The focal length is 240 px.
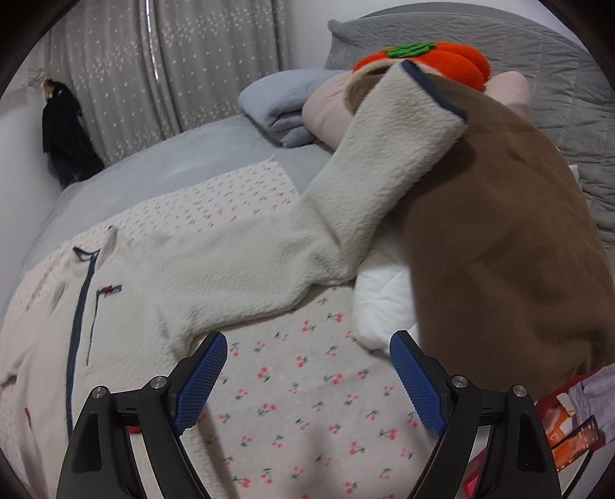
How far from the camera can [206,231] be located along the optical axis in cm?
39.3

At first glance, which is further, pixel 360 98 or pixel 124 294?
pixel 124 294

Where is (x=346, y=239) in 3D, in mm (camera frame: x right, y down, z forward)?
(42, -30, 252)

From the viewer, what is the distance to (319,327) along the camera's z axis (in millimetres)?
278

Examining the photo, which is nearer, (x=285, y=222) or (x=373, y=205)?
(x=373, y=205)

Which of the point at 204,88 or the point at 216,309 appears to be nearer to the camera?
the point at 216,309

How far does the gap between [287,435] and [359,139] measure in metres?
0.323

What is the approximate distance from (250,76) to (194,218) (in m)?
2.100

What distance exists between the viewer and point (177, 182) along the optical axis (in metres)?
0.609

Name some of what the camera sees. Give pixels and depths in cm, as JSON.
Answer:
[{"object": "brown cushion", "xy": [500, 246], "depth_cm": 12.9}, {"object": "cherry-print sheet", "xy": [292, 392], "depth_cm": 22.9}]

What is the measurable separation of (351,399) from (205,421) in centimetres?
16.1

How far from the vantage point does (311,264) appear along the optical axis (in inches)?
12.69

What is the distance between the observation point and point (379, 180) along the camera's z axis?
0.633 ft

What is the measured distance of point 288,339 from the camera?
0.887ft

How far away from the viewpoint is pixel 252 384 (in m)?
0.235

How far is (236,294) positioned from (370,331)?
17.5cm

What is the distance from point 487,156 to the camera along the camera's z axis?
0.143 metres

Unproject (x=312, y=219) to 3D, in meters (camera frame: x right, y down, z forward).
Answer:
(0.006, -0.072, 0.355)
